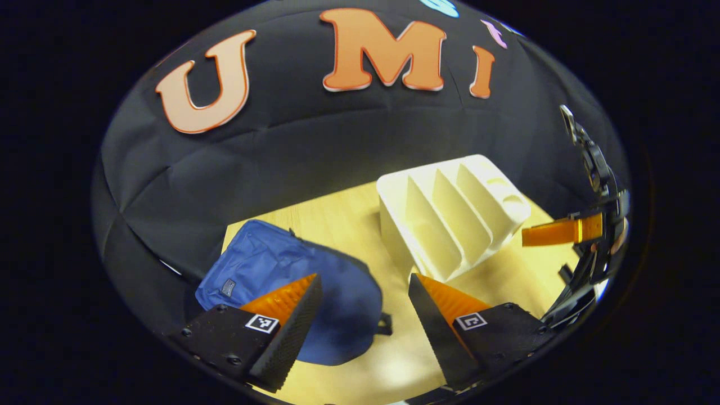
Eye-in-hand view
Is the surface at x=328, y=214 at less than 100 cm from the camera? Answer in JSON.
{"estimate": true}
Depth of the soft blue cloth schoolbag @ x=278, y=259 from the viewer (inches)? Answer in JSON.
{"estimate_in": 13.3}
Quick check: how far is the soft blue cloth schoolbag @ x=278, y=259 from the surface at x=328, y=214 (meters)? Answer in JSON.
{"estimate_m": 0.236}
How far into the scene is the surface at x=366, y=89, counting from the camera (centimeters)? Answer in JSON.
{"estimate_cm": 37.1}
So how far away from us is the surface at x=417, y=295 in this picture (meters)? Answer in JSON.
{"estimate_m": 0.118}
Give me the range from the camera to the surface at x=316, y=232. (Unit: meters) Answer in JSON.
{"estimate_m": 0.490}
